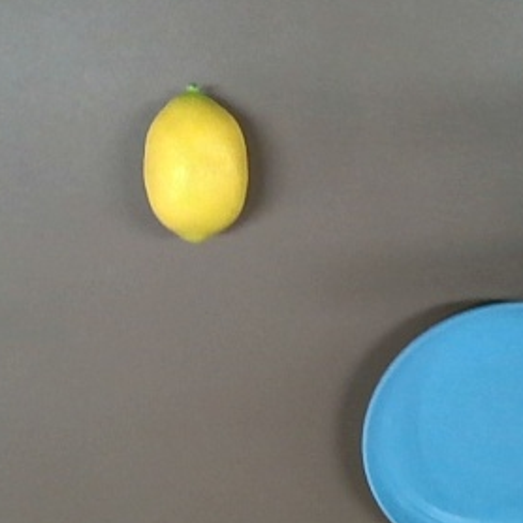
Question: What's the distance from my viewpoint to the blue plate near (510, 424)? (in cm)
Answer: 51.3 cm

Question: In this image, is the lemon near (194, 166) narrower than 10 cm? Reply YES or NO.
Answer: YES

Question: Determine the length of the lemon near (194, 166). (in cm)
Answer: 9.4 cm

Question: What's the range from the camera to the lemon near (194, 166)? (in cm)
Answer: 41.7 cm

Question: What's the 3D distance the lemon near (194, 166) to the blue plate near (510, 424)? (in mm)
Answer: 287 mm

